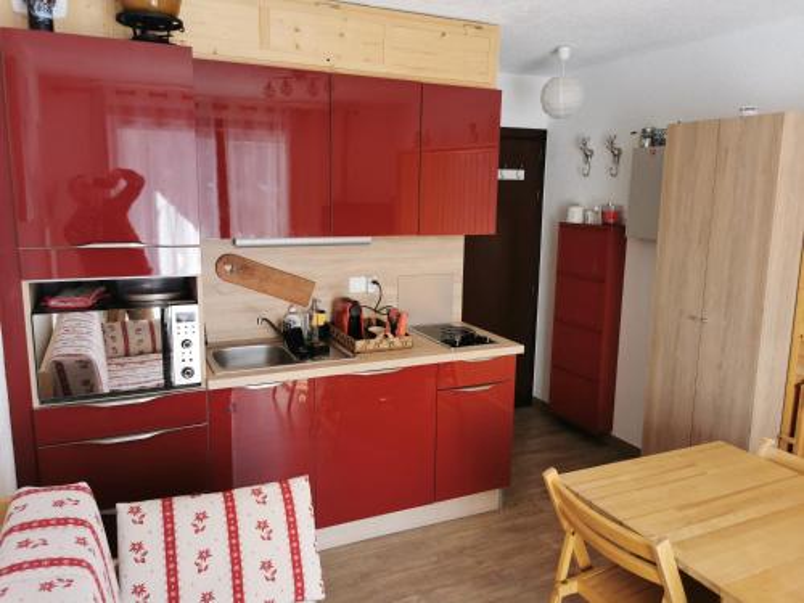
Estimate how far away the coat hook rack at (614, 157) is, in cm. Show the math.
Edges: (611, 133), (617, 176)
Real size ≈ 27.7 cm
Size in the image = sqrt((617 - 611)^2 + (176 - 133)^2) = 43 px
Focal length ≈ 620 px
Depth = focal length * real size / size in the image = 620 * 27.7 / 43 = 399.4 cm
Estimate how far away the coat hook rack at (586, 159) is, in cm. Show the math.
Edges: (583, 136), (588, 176)
Real size ≈ 28.0 cm
Size in the image = sqrt((588 - 583)^2 + (176 - 136)^2) = 40 px
Depth = focal length * real size / size in the image = 620 * 28.0 / 40 = 434.0 cm
